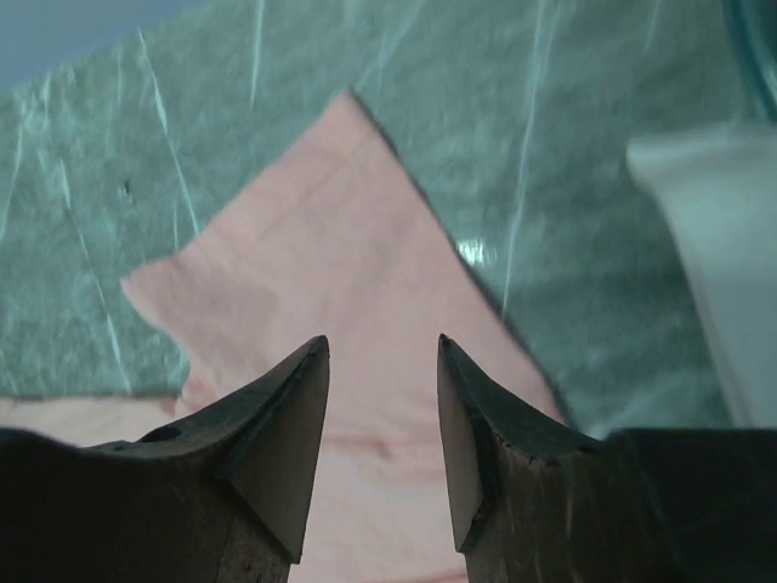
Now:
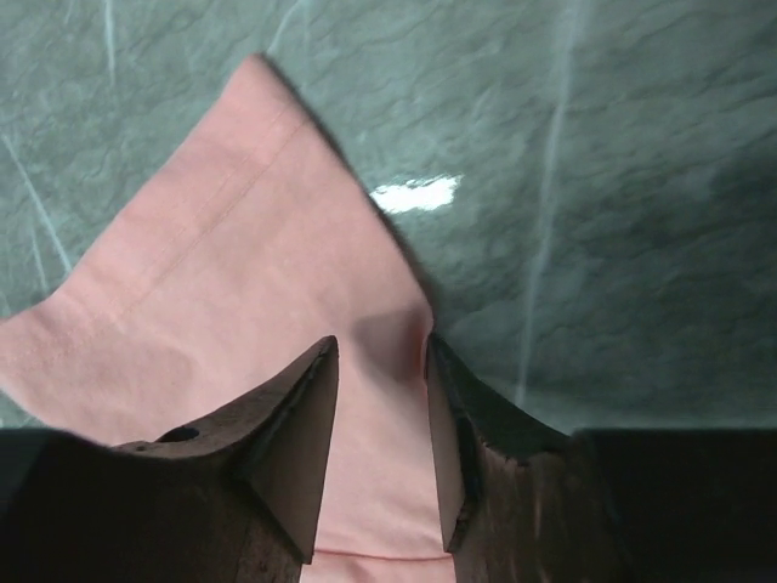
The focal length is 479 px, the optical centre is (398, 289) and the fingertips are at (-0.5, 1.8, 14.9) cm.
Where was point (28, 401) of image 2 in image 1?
[161, 319]
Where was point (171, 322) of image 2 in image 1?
[267, 266]
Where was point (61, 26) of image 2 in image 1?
[223, 76]
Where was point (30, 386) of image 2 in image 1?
[163, 309]
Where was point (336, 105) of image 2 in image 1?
[395, 122]
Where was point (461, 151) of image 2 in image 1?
[470, 151]
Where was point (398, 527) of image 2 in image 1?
[417, 417]
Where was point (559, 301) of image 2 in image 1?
[529, 245]
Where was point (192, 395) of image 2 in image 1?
[275, 323]
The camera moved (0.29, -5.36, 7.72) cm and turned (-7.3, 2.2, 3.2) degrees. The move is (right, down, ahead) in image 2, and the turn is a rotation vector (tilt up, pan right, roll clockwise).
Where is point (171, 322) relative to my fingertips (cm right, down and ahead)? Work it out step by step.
Same point in image 1: (267, 266)
Lens distortion: small
With the camera's turn undone = (267, 266) rotated by (7.3, -2.2, -3.2) degrees = (242, 212)
Shift in y = 212 − 322 = -110 px
Pixels from centre = 212 − 289 = -77 px
Depth = (focal length × move down − pixels from centre × move ahead) ÷ shift = (479 × (-5.36) − (-77) × 7.72) ÷ (-110) = (-2567.44 − (-594.44)) ÷ (-110) = -1973 ÷ (-110) = 17.9 cm
Right of the camera = (x − centre x) × depth ÷ focal length = (171 − 398) × 17.9 ÷ 479 = -8.5 cm
Down from the camera = (y − centre y) × depth ÷ focal length = (322 − 289) × 17.9 ÷ 479 = 1.2 cm
From the fingertips = (right, down, depth) − fingertips = (-8.5, 1.2, 17.9) − (-0.5, 1.8, 14.9) = (-8.0, -0.6, 3.0) cm
Would closing now pinch that exact spot? no
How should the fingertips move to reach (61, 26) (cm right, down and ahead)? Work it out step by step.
Same point in image 1: (223, 76)
Lens distortion: small
With the camera's turn undone = (223, 76) rotated by (7.3, -2.2, -3.2) degrees = (175, 6)
Shift in x = 175 − 61 = 114 px
Pixels from centre = 175 − 398 = -223 px
Depth = (focal length × move right − pixels from centre × move ahead) ÷ shift = (479 × 0.29 − (-223) × 7.72) ÷ 114 = (138.91 − (-1721.56)) ÷ 114 = 1860.47 ÷ 114 = 16.3 cm
Right of the camera ≈ -11.6 cm
Down from the camera ≈ -9.1 cm
From the fingertips = (right, down, depth) − fingertips = (-11.6, -9.1, 16.3) − (-0.5, 1.8, 14.9) = (-11.1, -10.9, 1.4) cm
Would closing now pinch that exact spot? no
